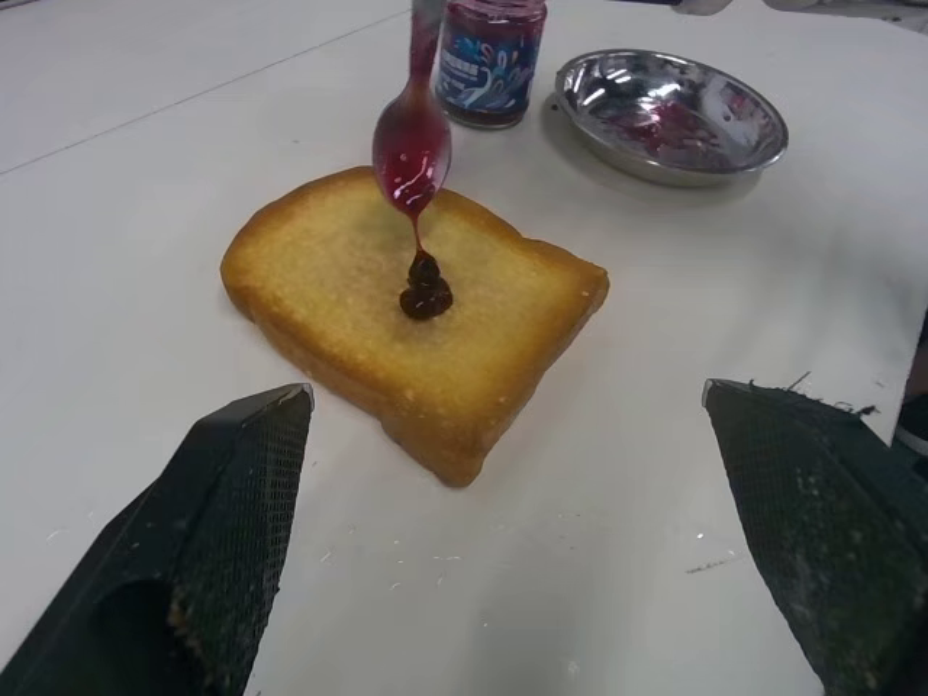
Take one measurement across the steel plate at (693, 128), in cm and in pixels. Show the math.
True size ≈ 13.6 cm
Endpoints: (555, 82), (781, 157)
Size in the image = √((781 − 555)² + (157 − 82)²) = 238 px
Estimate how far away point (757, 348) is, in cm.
25.8
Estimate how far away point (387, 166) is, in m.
0.199
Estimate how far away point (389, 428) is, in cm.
19.7
